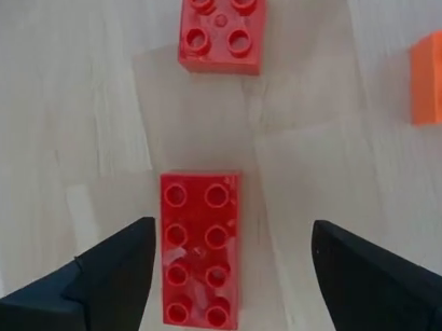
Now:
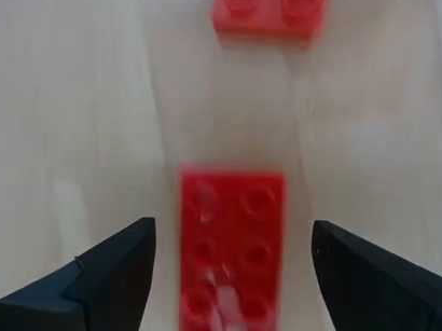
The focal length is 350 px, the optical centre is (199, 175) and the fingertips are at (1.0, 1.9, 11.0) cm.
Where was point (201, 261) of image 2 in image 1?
[177, 244]
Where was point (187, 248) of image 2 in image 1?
[165, 235]
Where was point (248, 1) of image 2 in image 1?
[203, 42]
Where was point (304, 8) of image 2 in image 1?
[246, 46]
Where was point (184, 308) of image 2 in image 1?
[166, 280]
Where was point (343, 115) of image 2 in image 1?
[288, 128]
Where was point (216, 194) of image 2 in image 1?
[187, 192]
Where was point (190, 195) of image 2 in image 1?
[166, 193]
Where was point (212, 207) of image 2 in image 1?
[183, 204]
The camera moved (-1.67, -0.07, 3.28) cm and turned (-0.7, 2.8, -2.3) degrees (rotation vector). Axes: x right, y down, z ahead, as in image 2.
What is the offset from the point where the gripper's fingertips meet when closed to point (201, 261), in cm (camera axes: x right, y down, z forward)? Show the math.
Match in image 1: (177, 244)
Lens distortion: small
With the camera's turn undone = (177, 244) rotated by (0.7, -2.8, 2.3) degrees = (157, 239)
Parallax in x = 157 - 201 = -44 px
Pixels from centre = 157 - 199 = -42 px
Depth = (focal length * move right - pixels from centre * move ahead) / parallax = (350 * (-1.67) - (-42) * 3.28) / (-44) = (-584.5 - (-137.76)) / (-44) = -446.74 / (-44) = 10.2 cm
Right of the camera = (x - centre x) * depth / focal length = (201 - 199) * 10.2 / 350 = 0.1 cm
Down from the camera = (y - centre y) * depth / focal length = (261 - 175) * 10.2 / 350 = 2.5 cm
Offset = (right, down, depth) - fingertips = (0.1, 2.5, 10.2) - (1.0, 1.9, 11.0) = (-0.9, 0.6, -0.8) cm
Is that point where the fingertips would close? yes
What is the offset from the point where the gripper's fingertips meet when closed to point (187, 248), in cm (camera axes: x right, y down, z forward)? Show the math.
Match in image 1: (165, 235)
Lens distortion: small
With the camera's turn undone = (165, 235) rotated by (0.7, -2.8, 2.3) degrees = (145, 229)
Parallax in x = 145 - 187 = -42 px
Pixels from centre = 145 - 199 = -54 px
Depth = (focal length * move right - pixels from centre * move ahead) / parallax = (350 * (-1.67) - (-54) * 3.28) / (-42) = (-584.5 - (-177.12)) / (-42) = -407.38 / (-42) = 9.7 cm
Right of the camera = (x - centre x) * depth / focal length = (187 - 199) * 9.7 / 350 = -0.3 cm
Down from the camera = (y - centre y) * depth / focal length = (248 - 175) * 9.7 / 350 = 2.0 cm
Offset = (right, down, depth) - fingertips = (-0.3, 2.0, 9.7) - (1.0, 1.9, 11.0) = (-1.3, 0.1, -1.3) cm
Is that point where the fingertips would close? yes
